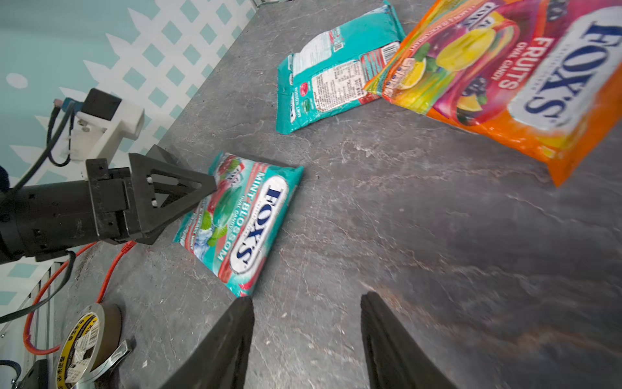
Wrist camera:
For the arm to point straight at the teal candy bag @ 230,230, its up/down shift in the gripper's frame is 6 centimeters down.
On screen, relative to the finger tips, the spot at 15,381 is lower.
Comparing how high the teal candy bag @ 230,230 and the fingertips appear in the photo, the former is higher.
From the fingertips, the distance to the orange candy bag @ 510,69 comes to 22 centimeters.
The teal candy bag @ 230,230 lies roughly 17 centimeters from the fingertips.
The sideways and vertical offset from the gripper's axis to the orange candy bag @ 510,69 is 16 centimeters right and 9 centimeters up.
